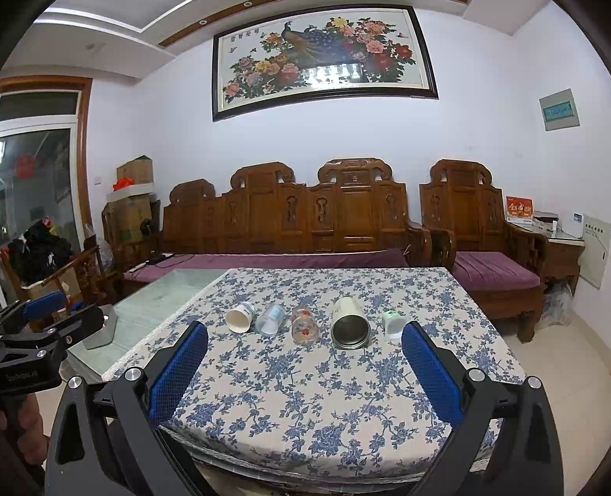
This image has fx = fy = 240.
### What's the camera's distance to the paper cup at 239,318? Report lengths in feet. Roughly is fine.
That's 2 ft.

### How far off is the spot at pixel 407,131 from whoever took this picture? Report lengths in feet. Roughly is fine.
Maybe 5 ft.

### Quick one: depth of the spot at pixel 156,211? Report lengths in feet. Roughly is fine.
Around 7 ft.

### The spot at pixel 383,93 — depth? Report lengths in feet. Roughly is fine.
About 5 ft from the camera.

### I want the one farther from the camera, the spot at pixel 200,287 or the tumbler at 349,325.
The spot at pixel 200,287.

